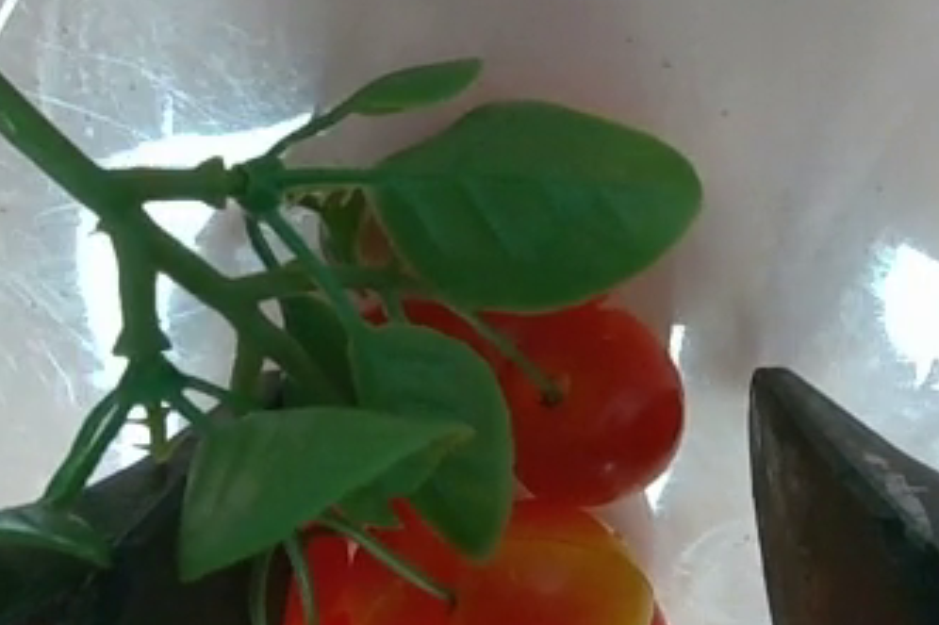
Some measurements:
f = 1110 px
### From fingertips to the green leaf at <527, 207>, what's the distance? Answer in centimetres.
4.0 centimeters in a straight line.

